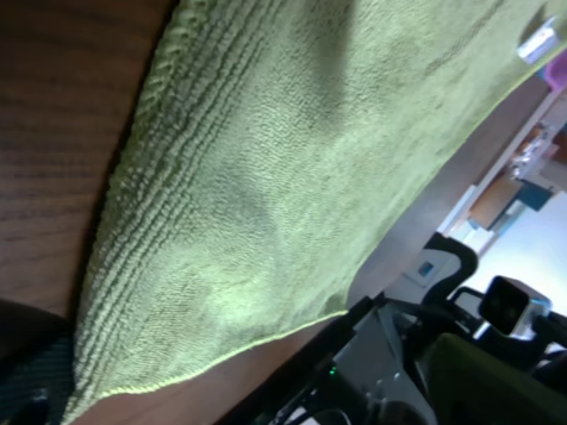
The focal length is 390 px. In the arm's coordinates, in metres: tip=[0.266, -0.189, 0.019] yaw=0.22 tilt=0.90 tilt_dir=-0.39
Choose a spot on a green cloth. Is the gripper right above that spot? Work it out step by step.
Green cloth: pixel (316, 99)
Going straight down, the gripper lands at: (164, 274)
Error right in the picture ≈ 0.063 m
Error up in the picture ≈ 0.026 m
Picture right, in the arm's axes = (cos(yaw), sin(yaw)) = (cos(0.22), sin(0.22)) = (0.976, 0.218)
Picture up, in the arm's axes = (-sin(yaw), cos(yaw)) = (-0.218, 0.976)
Move = error right * picture right + error up * picture up = 0.063 * (0.976, 0.218) + 0.026 * (-0.218, 0.976) = (0.056, 0.039) m
New position = tip + move = (0.266, -0.189) + (0.056, 0.039) = (0.322, -0.150) m
Length of the move = sqrt(0.056^2 + 0.039^2) = 0.068 m
Lined up (within 0.02 m)? 0.068 >= 0.02, so no
